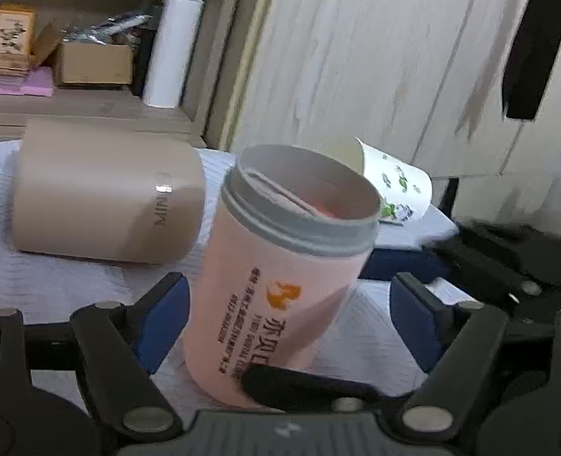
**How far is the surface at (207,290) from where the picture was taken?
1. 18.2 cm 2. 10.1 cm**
1.

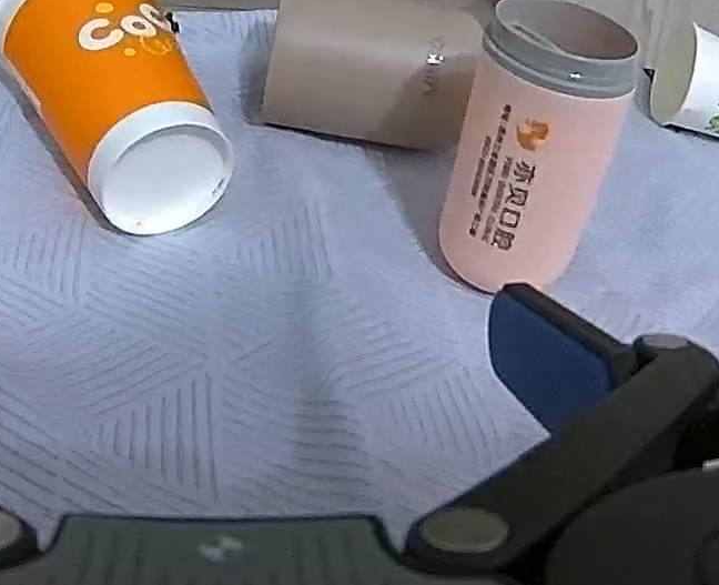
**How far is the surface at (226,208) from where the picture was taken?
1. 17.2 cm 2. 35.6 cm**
2.

